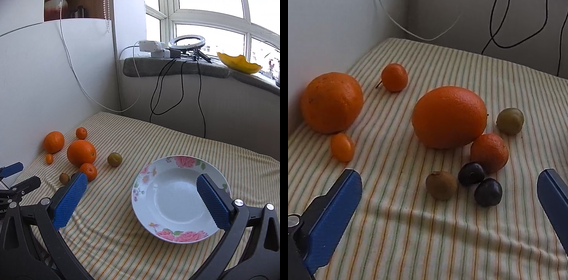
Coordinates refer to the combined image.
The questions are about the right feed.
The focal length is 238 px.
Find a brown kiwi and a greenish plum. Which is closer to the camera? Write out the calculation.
Brown kiwi: at (442, 185), depth ≈ 18.9 cm
Greenish plum: at (509, 121), depth ≈ 27.2 cm
Comparison: 18.9 < 27.2
Closer to the camera: brown kiwi
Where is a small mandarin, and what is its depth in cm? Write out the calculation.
Location: (394, 77)
Edge pixels: (394, 62), (394, 92)
Size in the image = 92 - 62 = 30 px
Actual size ≈ 3.9 cm
Distance = focal length · actual size / size in the image = 238 · 3.9 / 30 = 30.9 cm
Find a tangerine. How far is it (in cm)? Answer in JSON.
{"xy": [490, 152], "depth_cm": 21.5}
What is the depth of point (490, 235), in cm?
16.8
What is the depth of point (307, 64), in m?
0.231
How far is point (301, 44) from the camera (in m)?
0.213
